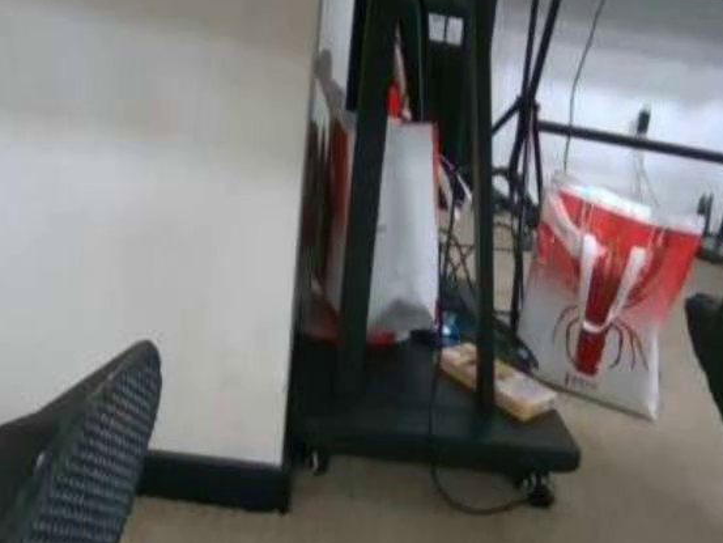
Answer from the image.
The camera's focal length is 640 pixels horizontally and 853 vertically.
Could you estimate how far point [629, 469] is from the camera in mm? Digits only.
1053
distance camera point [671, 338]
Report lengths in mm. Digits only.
1679
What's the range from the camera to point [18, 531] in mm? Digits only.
73
